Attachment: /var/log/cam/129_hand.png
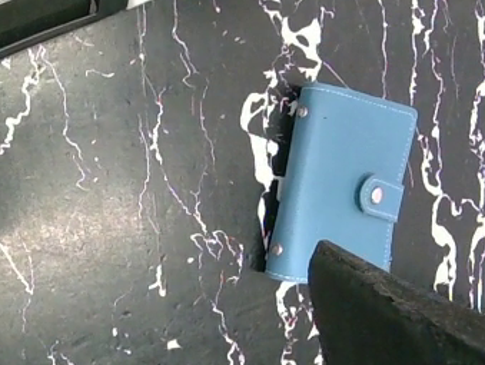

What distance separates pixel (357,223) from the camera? Approx. 31.8 cm
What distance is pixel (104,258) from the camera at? Approx. 24.9 cm
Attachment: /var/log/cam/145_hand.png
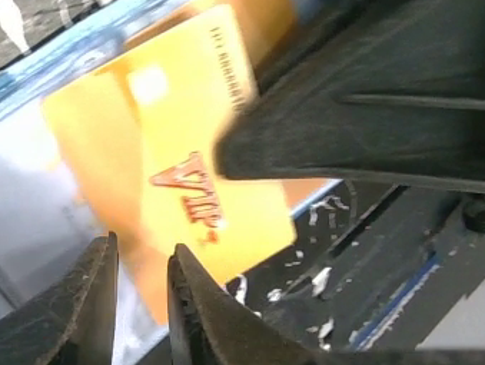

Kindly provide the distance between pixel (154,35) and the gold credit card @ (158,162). Approx. 3.3 cm
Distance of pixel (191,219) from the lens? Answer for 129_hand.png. Approx. 27.4 cm
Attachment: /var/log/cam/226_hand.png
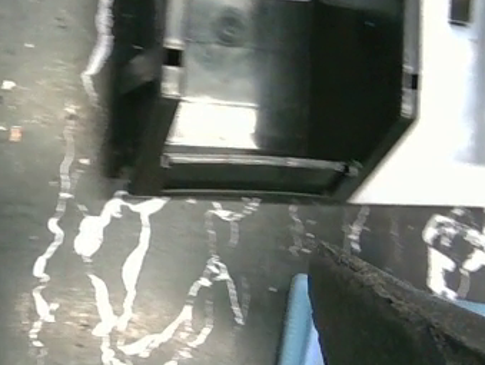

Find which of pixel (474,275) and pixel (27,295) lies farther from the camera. Pixel (474,275)
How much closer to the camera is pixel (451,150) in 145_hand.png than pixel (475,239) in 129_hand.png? 26.2 cm
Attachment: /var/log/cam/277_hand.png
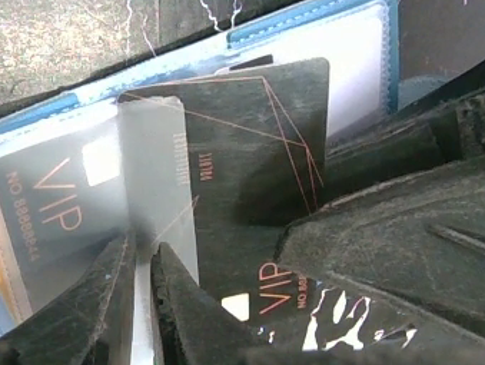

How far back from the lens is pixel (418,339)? Approx. 30.6 cm
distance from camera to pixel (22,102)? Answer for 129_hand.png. Approx. 21.7 cm
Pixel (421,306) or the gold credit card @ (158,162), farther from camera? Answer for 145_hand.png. Pixel (421,306)
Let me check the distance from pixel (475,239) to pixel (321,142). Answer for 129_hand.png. Approx. 18.6 cm
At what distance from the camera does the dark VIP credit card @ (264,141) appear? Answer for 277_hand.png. Approx. 15.1 cm
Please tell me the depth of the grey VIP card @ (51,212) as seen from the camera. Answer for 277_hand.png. Approx. 12.7 cm
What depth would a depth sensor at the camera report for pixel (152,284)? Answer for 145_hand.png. Approx. 16.6 cm
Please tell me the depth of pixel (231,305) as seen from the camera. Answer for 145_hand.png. Approx. 9.8 cm
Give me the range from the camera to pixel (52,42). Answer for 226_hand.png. Approx. 26.9 cm
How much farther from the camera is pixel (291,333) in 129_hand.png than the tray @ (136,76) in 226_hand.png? 7.8 cm
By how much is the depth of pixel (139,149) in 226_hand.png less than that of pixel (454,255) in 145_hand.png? 11.3 cm
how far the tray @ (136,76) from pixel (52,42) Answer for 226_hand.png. Approx. 5.7 cm
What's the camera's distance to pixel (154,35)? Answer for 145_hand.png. Approx. 14.0 cm
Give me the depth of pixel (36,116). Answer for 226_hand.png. Approx. 26.7 cm
